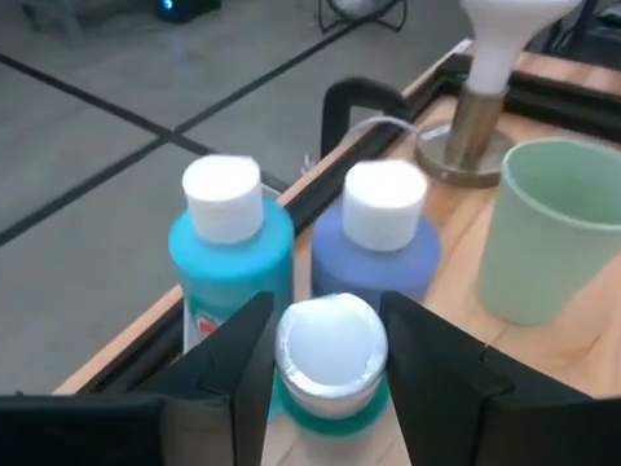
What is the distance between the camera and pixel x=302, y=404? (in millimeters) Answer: ~105 millimeters
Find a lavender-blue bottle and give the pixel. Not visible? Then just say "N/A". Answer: x=382, y=242
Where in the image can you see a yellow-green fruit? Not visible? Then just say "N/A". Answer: N/A
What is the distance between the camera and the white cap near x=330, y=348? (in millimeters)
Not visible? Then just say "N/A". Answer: ~97 millimeters
